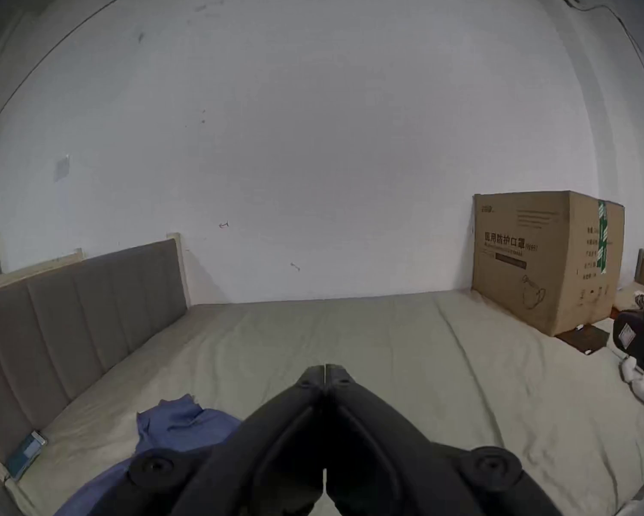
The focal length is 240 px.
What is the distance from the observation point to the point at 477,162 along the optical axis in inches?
40.87

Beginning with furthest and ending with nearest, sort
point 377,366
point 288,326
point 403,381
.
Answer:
point 288,326 > point 377,366 > point 403,381

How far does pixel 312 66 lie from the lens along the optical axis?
3.151 feet

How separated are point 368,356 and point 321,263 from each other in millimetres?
566

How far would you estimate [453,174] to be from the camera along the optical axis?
1.059m

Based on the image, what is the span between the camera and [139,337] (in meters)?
0.711

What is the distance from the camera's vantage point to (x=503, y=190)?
3.447ft

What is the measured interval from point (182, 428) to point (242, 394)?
0.168 meters

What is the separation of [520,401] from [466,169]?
107.4 centimetres

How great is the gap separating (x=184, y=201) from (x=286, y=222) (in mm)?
535

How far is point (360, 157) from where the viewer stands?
3.449ft

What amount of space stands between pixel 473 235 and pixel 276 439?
4.393 feet

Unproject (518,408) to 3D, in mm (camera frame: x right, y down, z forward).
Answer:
(421, 316, 340)

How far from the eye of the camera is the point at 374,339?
0.738 m

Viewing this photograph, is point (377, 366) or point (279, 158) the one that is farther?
point (279, 158)

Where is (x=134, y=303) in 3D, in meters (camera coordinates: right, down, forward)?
(-0.691, 0.159, 0.715)

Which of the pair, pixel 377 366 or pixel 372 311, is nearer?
pixel 377 366

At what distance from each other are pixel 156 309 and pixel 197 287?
0.315 m

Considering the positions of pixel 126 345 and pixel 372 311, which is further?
pixel 372 311

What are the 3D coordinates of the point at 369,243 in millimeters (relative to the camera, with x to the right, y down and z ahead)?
(221, -69, 1119)

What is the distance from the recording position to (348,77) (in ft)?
3.187

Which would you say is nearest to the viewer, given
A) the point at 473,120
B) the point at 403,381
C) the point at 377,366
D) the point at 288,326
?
the point at 403,381

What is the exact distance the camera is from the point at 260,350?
701mm
